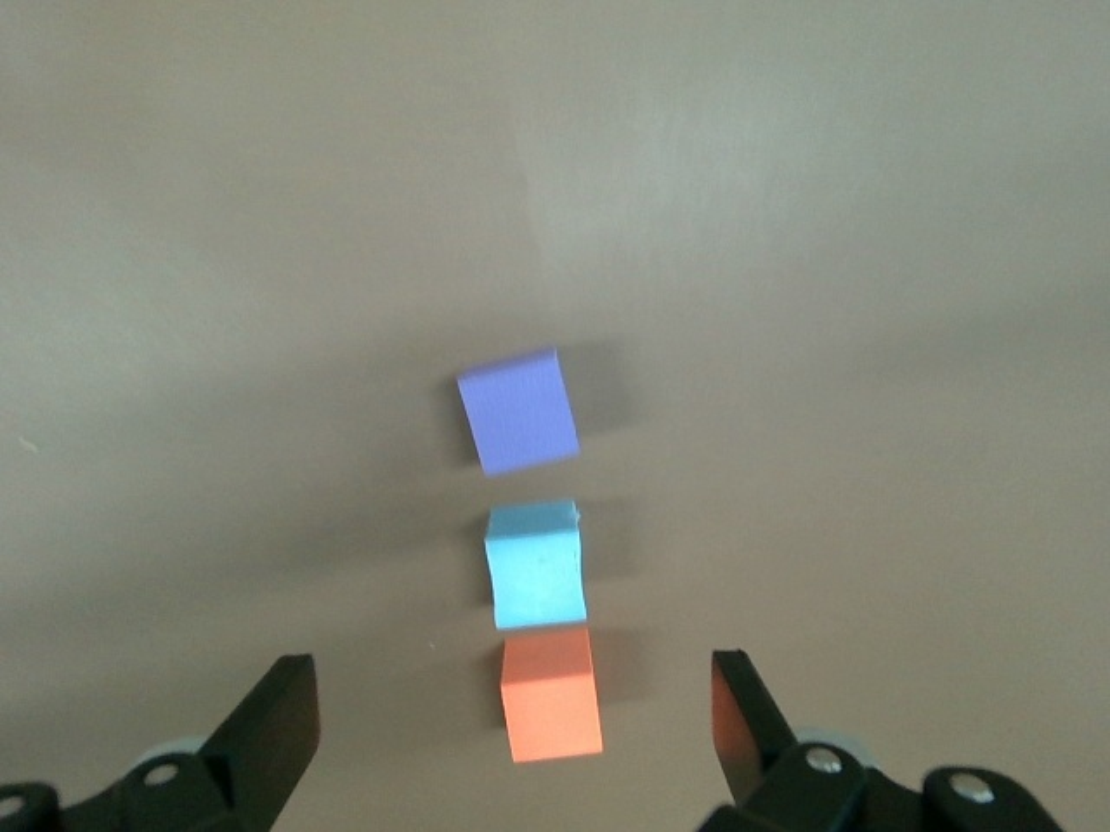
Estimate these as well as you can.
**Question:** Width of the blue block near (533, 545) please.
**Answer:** 58 millimeters.

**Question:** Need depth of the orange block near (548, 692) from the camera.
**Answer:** 449 millimeters.

